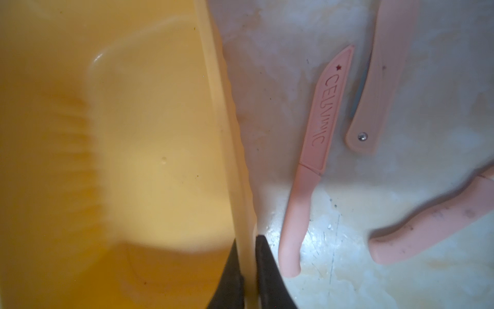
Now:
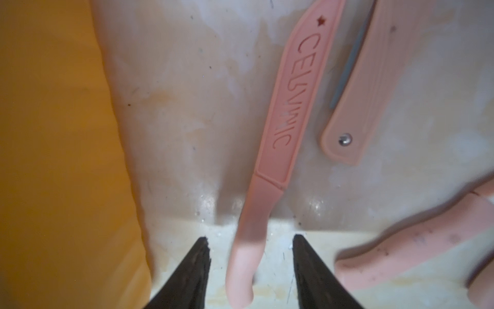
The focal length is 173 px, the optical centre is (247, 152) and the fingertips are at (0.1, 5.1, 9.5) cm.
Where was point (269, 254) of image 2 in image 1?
[312, 233]
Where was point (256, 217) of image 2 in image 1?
[302, 196]
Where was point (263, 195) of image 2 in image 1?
[306, 179]
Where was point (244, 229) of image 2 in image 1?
[293, 207]
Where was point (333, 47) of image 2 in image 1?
[347, 81]
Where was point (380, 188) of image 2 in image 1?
[397, 175]
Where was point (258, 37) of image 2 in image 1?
[300, 80]
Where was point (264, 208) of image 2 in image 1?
[307, 188]
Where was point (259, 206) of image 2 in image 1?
[303, 187]
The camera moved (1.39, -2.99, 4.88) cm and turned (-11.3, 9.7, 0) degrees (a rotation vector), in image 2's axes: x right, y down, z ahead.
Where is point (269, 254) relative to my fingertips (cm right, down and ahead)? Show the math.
Same point in image 1: (312, 233)
Lens distortion: small
Corrected for the turn = (312, 233) rotated by (11.3, -9.7, 0) degrees = (277, 192)
Disparity in y = 192 - 254 = -62 px
Pixels from centre = 192 - 152 = 40 px
Depth = (focal length * move down - pixels from centre * move ahead) / disparity = (173 * (-2.99) - 40 * 4.88) / (-62) = (-517.27 - 195.2) / (-62) = -712.47 / (-62) = 11.5 cm
Right of the camera ≈ 1.4 cm
Down from the camera ≈ 6.3 cm
Offset = (right, down, depth) - fingertips = (1.4, 6.3, 11.5) - (0.1, 5.1, 9.5) = (1.3, 1.2, 2.0) cm
Between the fingers? no
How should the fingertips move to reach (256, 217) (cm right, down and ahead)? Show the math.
Same point in image 1: (302, 196)
Lens distortion: small
Corrected for the turn = (302, 196) rotated by (11.3, -9.7, 0) degrees = (270, 160)
Disparity in y = 160 - 217 = -57 px
Pixels from centre = 160 - 152 = 8 px
Depth = (focal length * move down - pixels from centre * move ahead) / disparity = (173 * (-2.99) - 8 * 4.88) / (-57) = (-517.27 - 39.04) / (-57) = -556.31 / (-57) = 9.8 cm
Right of the camera ≈ 0.5 cm
Down from the camera ≈ 3.4 cm
Offset = (right, down, depth) - fingertips = (0.5, 3.4, 9.8) - (0.1, 5.1, 9.5) = (0.4, -1.7, 0.3) cm
Between the fingers? maybe
